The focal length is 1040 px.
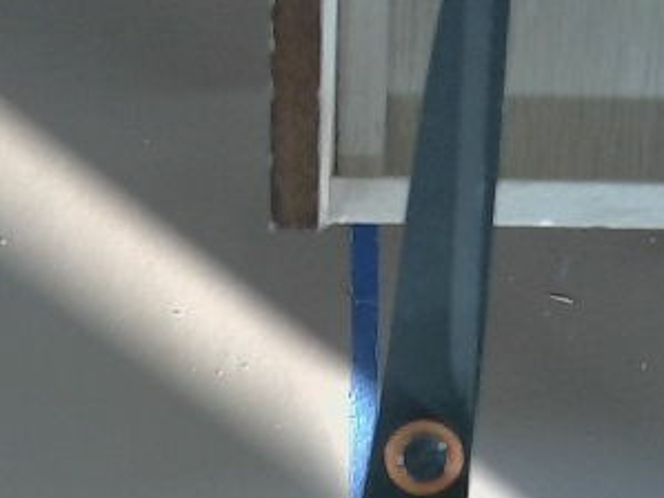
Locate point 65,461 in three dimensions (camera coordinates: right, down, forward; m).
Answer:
(-0.097, 0.077, 0.375)

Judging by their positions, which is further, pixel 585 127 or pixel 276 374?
pixel 276 374

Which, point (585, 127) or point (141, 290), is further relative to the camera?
point (141, 290)

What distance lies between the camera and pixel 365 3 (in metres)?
0.230

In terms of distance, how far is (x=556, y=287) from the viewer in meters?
0.376

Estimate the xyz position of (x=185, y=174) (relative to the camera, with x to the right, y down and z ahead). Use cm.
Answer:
(-5.1, -2.6, 36.6)

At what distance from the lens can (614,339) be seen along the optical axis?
37.9 cm

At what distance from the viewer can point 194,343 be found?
37.2 cm

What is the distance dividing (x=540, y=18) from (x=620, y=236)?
0.144 meters

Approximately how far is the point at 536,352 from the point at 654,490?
7.1 cm

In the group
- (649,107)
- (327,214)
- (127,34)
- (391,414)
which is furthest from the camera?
(127,34)

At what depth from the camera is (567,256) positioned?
0.375m

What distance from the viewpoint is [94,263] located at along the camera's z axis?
0.368 metres

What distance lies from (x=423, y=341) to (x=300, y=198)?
0.072 meters

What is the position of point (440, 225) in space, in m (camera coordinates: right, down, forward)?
(0.014, -0.003, 0.139)

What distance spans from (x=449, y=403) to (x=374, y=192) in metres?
0.102

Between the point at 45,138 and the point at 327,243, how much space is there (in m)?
0.104

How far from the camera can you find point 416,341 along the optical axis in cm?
13.8

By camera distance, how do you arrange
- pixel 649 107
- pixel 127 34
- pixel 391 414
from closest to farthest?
pixel 391 414 → pixel 649 107 → pixel 127 34

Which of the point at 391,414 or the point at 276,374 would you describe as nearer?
the point at 391,414

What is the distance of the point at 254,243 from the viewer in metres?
0.370

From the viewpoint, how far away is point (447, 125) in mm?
140

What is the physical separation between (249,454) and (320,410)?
0.031m
